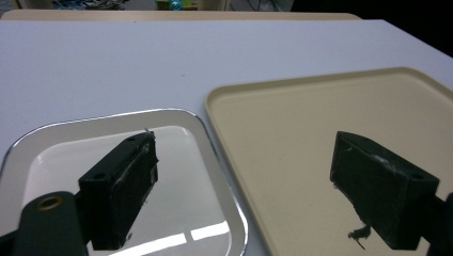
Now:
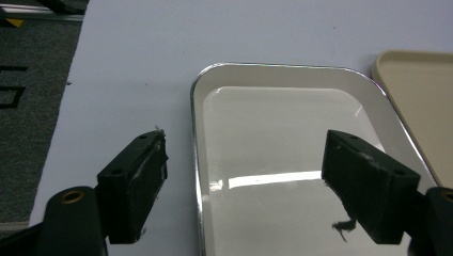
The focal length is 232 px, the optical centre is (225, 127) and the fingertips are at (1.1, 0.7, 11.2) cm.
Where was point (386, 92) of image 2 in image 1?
[209, 122]
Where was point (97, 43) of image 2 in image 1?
out of view
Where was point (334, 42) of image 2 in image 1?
[179, 87]
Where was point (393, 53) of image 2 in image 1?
[223, 88]
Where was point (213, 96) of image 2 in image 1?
[44, 155]
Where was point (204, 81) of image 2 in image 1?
[29, 144]
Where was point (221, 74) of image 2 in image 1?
[53, 133]
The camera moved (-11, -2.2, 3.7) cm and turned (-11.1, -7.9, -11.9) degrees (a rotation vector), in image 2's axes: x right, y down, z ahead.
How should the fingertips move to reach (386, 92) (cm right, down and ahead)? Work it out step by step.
In image 1: (209, 122)
Lens distortion: small
Without the rotation = (209, 122) rotated by (11.1, 7.9, 11.9) degrees = (247, 77)
Shift in x = 247 - 386 = -139 px
Pixels from centre = 247 - 225 = 22 px
Depth = (focal length * move right - pixels from centre * move ahead) / shift = (232 * (-11) - 22 * 3.7) / (-139) = (-2552 - 81.4) / (-139) = -2633.4 / (-139) = 18.9 cm
Right of the camera = (x - centre x) * depth / focal length = (386 - 225) * 18.9 / 232 = 13.1 cm
Down from the camera = (y - centre y) * depth / focal length = (92 - 127) * 18.9 / 232 = -2.9 cm
Offset = (right, down, depth) - fingertips = (13.1, -2.9, 18.9) - (1.1, 0.7, 11.2) = (12.0, -3.6, 7.7) cm
If I closed now, would that point be between the fingertips? no
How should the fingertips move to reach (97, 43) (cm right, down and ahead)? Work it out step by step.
In image 1: out of view, so can't triangulate
Estimated depth: about 17.8 cm
Right of the camera = (x - centre x) * depth / focal length = (97 - 225) * 17.8 / 232 = -9.8 cm
Down from the camera = (y - centre y) * depth / focal length = (43 - 127) * 17.8 / 232 = -6.4 cm
Offset = (right, down, depth) - fingertips = (-9.8, -6.4, 17.8) - (1.1, 0.7, 11.2) = (-10.9, -7.1, 6.6) cm
If I closed now, would that point be between the fingertips? no
